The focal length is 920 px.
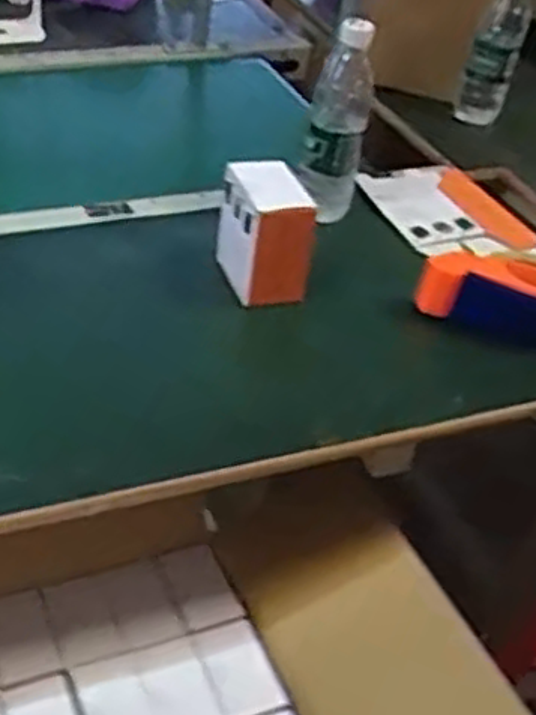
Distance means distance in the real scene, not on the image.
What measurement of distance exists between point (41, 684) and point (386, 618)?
323mm

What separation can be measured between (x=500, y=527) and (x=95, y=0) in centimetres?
115.5

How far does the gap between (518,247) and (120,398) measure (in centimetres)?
47.0

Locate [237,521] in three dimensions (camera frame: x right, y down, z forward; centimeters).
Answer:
(-3.4, 17.7, 100.3)

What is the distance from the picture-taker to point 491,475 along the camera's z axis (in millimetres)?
1664

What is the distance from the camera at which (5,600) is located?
2.936 ft

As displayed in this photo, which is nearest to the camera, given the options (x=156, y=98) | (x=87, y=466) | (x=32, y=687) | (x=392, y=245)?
(x=32, y=687)

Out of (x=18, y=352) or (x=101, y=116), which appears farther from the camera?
(x=101, y=116)

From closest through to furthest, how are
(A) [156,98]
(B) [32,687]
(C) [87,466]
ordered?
(B) [32,687], (C) [87,466], (A) [156,98]

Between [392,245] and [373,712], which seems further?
[392,245]

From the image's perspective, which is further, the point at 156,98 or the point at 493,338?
the point at 156,98

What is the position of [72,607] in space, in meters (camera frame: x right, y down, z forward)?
(-0.195, 0.249, 0.910)

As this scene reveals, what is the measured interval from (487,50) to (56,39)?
603 millimetres

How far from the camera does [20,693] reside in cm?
83.2

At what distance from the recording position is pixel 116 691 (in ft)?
2.774

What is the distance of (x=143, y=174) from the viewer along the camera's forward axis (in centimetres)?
154.5

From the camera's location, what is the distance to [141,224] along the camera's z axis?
1006mm

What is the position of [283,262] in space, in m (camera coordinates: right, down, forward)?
(0.014, -0.092, 0.895)

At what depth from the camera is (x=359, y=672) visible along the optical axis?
860 millimetres

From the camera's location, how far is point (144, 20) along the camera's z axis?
1.502 metres

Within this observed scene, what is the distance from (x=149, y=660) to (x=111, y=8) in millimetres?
1015

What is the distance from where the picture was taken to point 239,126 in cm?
139.4

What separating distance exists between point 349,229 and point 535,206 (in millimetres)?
262
